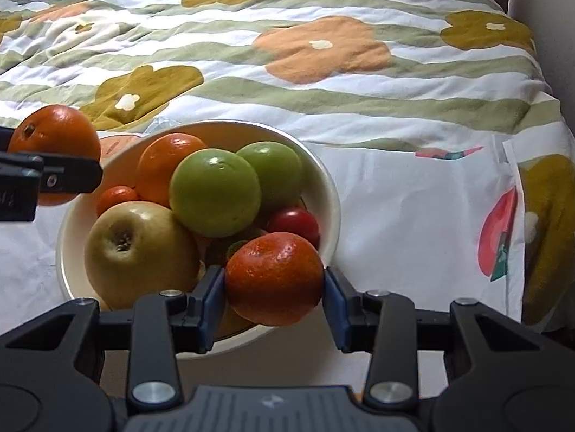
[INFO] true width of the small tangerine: 0.032 metres
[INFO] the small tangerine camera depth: 0.125 metres
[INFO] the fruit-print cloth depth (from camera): 0.298 metres
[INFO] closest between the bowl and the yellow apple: the yellow apple
